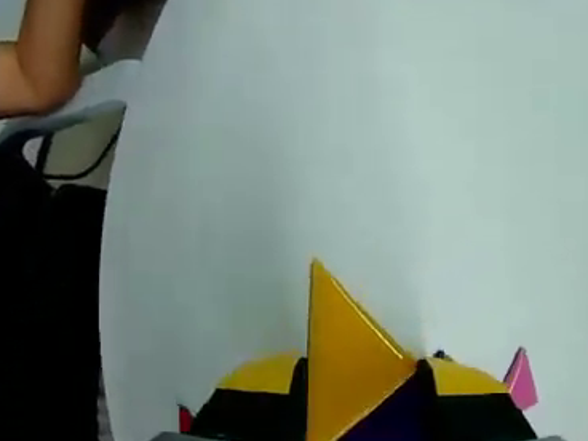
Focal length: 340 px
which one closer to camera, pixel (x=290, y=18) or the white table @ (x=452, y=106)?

the white table @ (x=452, y=106)

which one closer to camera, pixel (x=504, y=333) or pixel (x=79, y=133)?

pixel (x=504, y=333)

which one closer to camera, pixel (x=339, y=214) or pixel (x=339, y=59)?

pixel (x=339, y=214)

